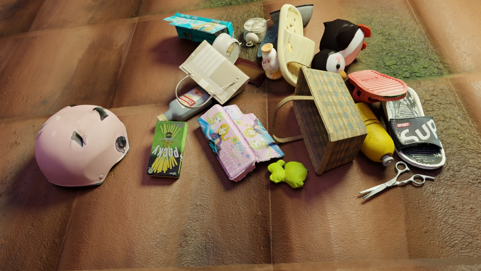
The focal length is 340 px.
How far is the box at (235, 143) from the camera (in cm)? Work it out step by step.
Endpoints: (215, 104), (252, 170)
Physical size ~ 19.8 cm
Apparent size = sqrt((252 - 215)**2 + (170 - 104)**2) = 76 px
Depth = focal length * physical size / apparent size = 340 * 19.8 / 76 = 88.6 cm
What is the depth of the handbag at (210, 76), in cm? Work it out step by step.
Endpoints: (192, 52), (239, 92)
Physical size ~ 17.9 cm
Apparent size = sqrt((239 - 192)**2 + (92 - 52)**2) = 62 px
Depth = focal length * physical size / apparent size = 340 * 17.9 / 62 = 98.2 cm
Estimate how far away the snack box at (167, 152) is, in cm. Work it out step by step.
Endpoints: (172, 121), (162, 176)
Physical size ~ 14.9 cm
Apparent size = sqrt((172 - 162)**2 + (176 - 121)**2) = 56 px
Depth = focal length * physical size / apparent size = 340 * 14.9 / 56 = 90.5 cm
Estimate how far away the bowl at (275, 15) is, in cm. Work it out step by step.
Endpoints: (270, 18), (312, 12)
Physical size ~ 14.0 cm
Apparent size = sqrt((312 - 270)**2 + (18 - 12)**2) = 42 px
Depth = focal length * physical size / apparent size = 340 * 14.0 / 42 = 113.3 cm
